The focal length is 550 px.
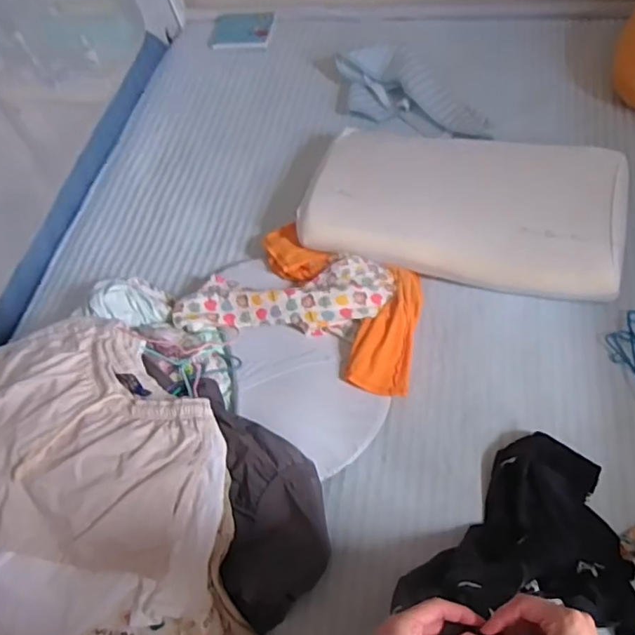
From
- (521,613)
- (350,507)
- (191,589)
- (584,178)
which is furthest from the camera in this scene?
(584,178)

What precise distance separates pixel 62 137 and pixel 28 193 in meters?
0.344

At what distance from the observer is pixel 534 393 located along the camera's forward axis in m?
0.979

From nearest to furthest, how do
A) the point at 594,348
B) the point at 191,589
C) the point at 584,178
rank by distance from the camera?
the point at 191,589, the point at 594,348, the point at 584,178

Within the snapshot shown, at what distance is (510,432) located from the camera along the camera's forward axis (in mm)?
936

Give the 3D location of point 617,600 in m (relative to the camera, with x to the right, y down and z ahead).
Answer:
(0.457, 0.429, 0.710)

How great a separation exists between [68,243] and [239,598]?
0.978 metres

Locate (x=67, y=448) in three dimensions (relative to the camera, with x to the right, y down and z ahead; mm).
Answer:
(-381, 215, 914)

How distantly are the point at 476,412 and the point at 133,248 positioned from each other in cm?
89.0

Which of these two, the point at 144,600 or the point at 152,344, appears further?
the point at 152,344

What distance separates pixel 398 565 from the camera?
0.832 metres

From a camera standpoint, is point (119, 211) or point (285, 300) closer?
point (285, 300)

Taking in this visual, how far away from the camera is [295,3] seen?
6.067ft

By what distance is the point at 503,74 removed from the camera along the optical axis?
4.934 ft

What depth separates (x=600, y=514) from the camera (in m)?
0.803

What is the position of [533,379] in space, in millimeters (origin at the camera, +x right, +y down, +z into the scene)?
(418, 119, 998)

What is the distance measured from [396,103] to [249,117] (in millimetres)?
398

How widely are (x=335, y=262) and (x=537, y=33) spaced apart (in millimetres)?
952

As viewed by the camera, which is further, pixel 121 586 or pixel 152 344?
pixel 152 344

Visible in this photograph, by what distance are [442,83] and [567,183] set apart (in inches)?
19.72

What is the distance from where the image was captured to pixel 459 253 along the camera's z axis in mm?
1161

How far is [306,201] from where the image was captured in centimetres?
122.9

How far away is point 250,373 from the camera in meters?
1.044
